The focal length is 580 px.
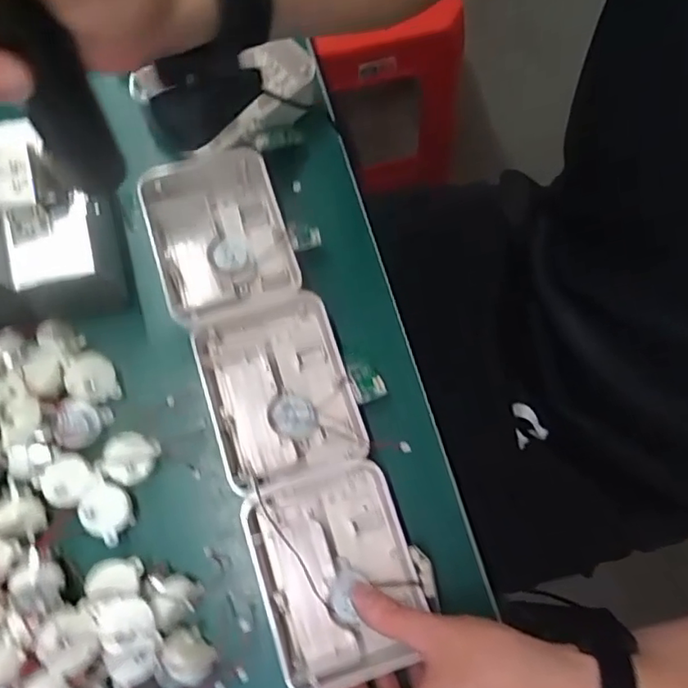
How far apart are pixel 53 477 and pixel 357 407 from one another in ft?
0.70

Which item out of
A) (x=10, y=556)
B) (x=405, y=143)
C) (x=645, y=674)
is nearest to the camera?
(x=645, y=674)

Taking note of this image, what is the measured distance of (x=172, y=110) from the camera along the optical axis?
29.4 centimetres

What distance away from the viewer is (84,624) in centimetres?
34.2

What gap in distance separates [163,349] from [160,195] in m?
0.12

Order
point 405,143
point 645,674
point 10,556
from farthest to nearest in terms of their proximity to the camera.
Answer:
point 405,143 > point 10,556 > point 645,674

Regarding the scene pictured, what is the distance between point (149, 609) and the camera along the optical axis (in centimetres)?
36.3

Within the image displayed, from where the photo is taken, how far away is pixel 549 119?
3.313ft

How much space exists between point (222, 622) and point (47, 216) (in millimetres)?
300

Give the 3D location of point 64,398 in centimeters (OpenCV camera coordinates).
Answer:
(-20.0, 3.9, 41.5)

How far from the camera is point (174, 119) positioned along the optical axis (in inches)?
11.68

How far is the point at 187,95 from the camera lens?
11.52 inches

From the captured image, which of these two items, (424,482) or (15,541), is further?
(424,482)

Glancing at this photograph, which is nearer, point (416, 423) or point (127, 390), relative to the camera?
point (127, 390)

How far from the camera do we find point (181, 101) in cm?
29.3

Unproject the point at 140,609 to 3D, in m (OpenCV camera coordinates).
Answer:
(-0.126, 0.165, 0.360)

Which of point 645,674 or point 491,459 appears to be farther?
point 491,459

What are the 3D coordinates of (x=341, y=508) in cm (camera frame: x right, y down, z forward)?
(-0.1, 12.0, 42.5)

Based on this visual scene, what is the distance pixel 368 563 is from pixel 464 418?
17.6cm

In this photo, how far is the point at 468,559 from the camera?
0.43m

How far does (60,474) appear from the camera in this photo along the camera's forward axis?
398 mm

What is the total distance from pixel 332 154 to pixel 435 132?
60.9cm

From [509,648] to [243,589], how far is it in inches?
7.13
